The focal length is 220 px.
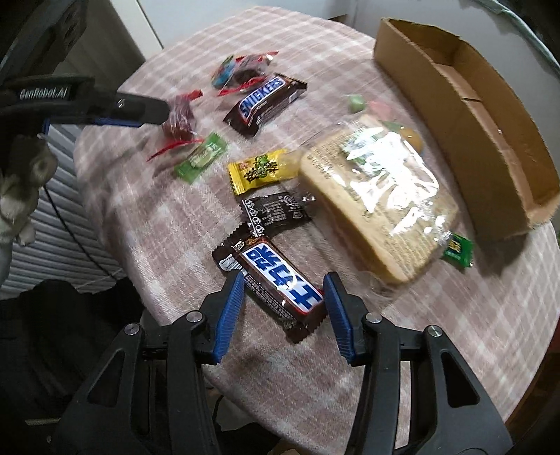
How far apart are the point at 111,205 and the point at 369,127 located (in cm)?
25.5

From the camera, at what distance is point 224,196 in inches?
6.57

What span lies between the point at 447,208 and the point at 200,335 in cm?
16.4

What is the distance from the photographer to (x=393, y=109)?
17.7 centimetres

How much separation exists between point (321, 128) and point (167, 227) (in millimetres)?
159

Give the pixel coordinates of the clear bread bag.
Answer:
(381, 195)

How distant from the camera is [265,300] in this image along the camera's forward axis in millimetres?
128

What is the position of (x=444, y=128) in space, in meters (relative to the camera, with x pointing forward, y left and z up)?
(0.139, -0.145, 0.083)

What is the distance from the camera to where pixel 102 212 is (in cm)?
17.8

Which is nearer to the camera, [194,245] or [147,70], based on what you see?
[194,245]

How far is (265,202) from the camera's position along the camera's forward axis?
150mm

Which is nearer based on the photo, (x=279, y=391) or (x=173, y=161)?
(x=279, y=391)

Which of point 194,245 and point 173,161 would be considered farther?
point 173,161

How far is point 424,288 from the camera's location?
0.134m

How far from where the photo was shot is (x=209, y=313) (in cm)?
7.9

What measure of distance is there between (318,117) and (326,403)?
0.242 meters

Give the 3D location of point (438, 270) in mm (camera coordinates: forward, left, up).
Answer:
(136, -126, -40)

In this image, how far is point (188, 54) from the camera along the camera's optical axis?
0.239m
